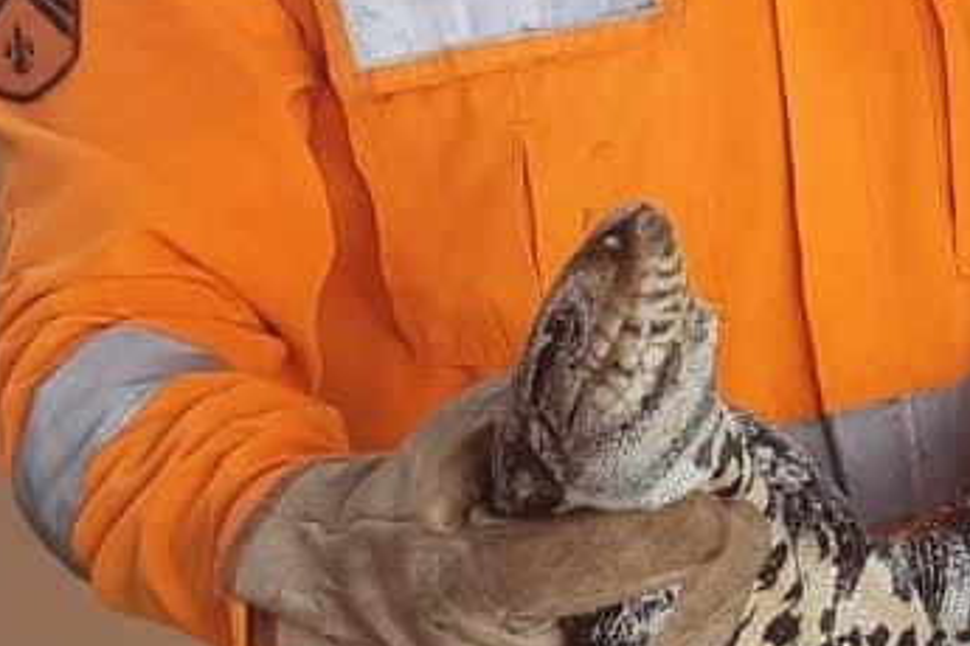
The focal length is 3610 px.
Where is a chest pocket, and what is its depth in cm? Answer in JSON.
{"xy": [499, 88], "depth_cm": 149.2}
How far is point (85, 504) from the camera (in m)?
1.410
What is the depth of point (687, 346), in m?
1.280
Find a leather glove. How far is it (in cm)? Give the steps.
Pixel: (470, 582)
Edge pixels: (229, 571), (746, 599)
Size in the image = √((746 − 229)² + (599 − 571)²) = 518 px
Actual size ≈ 19.0 cm
Depth = focal length × actual size ÷ size in the image = 3610 × 19.0 ÷ 518 = 132.4 cm
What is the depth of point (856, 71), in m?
1.527
